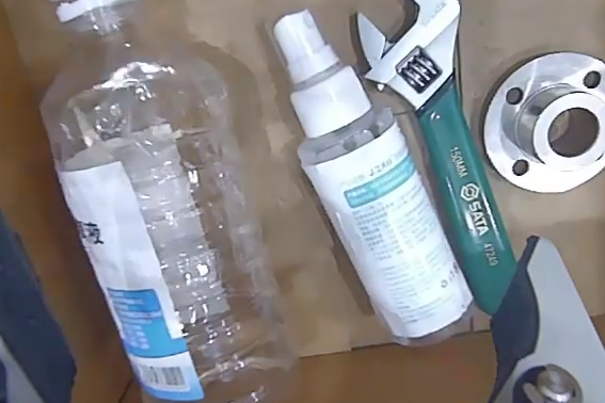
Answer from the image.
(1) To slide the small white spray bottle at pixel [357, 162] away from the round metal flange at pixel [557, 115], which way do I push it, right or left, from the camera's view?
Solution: left
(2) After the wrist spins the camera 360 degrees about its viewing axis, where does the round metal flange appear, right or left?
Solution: right
